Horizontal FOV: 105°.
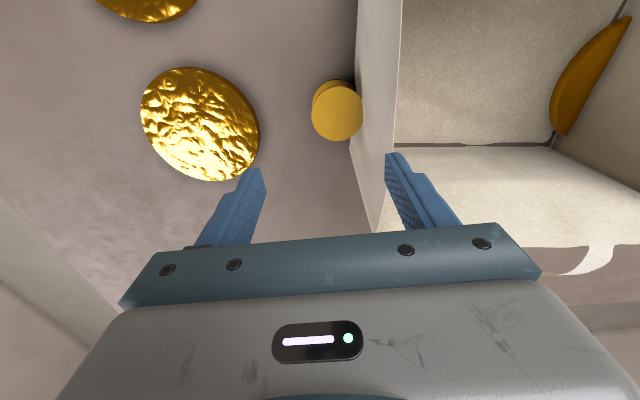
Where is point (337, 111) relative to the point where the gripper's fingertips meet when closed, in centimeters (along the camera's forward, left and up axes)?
(16.0, -2.1, 9.8)

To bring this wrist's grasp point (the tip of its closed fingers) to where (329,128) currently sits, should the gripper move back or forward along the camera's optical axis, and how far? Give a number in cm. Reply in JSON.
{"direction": "forward", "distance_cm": 17.2}

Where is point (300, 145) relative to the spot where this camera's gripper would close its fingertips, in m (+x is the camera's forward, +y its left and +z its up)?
(0.251, 0.035, 0.074)

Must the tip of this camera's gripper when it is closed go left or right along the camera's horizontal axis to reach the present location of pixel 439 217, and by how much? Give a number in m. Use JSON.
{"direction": "right", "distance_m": 0.045}

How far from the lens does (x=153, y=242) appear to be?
1.761ft

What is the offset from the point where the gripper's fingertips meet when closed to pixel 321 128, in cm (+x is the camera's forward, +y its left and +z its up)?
(17.2, 0.0, 8.0)

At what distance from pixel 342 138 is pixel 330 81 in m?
0.084

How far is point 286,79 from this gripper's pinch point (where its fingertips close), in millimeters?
255

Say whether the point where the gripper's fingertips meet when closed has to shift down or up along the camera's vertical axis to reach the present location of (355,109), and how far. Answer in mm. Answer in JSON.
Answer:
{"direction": "up", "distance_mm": 101}

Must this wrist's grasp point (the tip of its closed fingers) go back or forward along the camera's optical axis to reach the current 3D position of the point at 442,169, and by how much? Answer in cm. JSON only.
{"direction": "forward", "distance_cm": 18.5}

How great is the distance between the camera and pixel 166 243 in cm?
53.9

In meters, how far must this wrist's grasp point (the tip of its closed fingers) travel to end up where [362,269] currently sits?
0.103

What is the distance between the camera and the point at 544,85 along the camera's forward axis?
36.3 cm

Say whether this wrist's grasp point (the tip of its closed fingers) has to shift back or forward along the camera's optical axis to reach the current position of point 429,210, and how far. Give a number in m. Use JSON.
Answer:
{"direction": "back", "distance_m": 0.061}

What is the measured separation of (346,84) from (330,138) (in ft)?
0.271

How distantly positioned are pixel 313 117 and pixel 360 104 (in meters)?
0.063

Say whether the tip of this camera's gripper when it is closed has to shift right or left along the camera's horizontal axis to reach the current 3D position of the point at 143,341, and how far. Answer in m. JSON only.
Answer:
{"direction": "left", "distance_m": 0.042}

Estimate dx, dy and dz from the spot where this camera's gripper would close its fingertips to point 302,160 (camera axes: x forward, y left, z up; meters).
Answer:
(0.266, 0.032, 0.051)

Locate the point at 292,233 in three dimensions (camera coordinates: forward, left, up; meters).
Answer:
(0.524, 0.058, -0.071)

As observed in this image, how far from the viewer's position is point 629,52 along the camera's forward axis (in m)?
0.313
